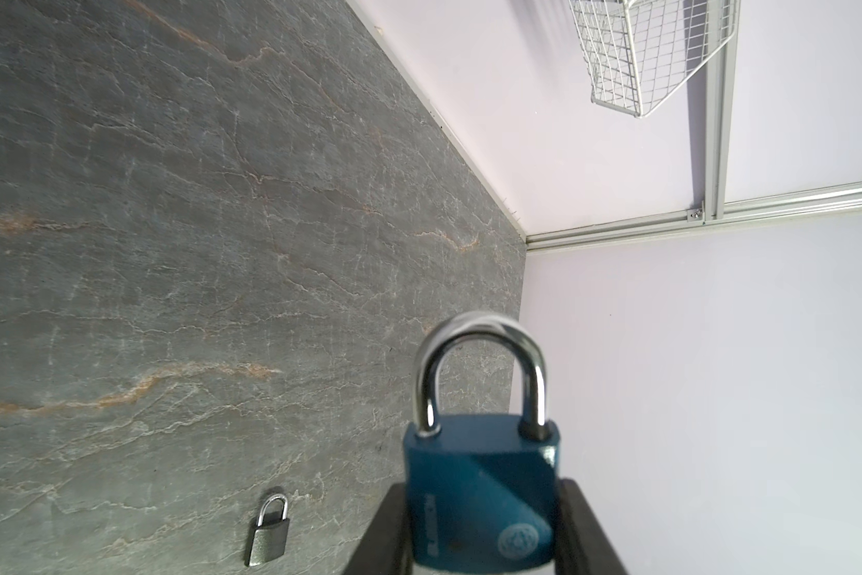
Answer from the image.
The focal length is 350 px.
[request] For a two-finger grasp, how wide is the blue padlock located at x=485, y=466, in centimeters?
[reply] 3.6cm
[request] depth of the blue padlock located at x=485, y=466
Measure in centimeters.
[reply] 7.9cm
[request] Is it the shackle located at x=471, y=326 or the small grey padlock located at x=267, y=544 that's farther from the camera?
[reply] The small grey padlock
